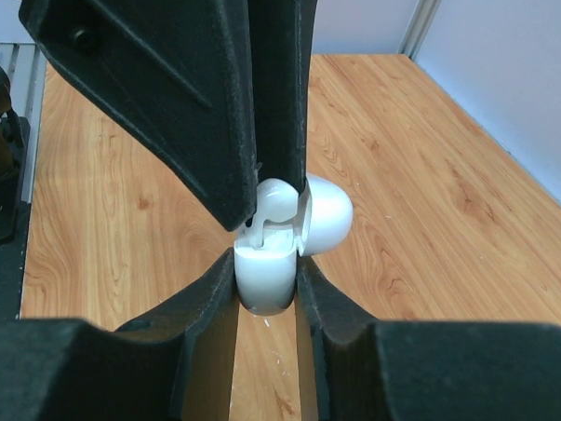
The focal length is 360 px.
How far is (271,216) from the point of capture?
0.379 feet

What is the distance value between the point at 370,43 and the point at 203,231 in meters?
0.624

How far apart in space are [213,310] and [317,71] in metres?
0.683

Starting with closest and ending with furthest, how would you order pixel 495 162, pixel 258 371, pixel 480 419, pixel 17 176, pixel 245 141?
pixel 480 419
pixel 245 141
pixel 258 371
pixel 17 176
pixel 495 162

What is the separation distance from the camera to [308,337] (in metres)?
0.077

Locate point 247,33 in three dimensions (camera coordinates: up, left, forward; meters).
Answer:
(0.046, 0.009, 0.095)

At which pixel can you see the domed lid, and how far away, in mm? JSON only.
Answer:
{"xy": [329, 215], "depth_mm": 111}

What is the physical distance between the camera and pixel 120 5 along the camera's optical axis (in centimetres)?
9.4

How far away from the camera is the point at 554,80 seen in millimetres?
561

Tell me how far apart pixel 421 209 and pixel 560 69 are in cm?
32.9

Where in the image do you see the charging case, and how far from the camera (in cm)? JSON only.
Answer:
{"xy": [264, 286], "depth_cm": 11.2}

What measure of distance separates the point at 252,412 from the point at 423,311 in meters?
0.207

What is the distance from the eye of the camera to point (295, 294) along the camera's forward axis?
12.0 cm

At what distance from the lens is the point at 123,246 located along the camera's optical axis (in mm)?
381

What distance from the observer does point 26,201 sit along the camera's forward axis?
1.304 ft

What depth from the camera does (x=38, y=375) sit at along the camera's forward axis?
0.102 feet

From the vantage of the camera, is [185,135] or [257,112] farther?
[257,112]

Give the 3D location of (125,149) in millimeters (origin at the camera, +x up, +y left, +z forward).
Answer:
(80, 203, 474)

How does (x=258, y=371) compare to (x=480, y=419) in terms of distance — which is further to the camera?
(x=258, y=371)
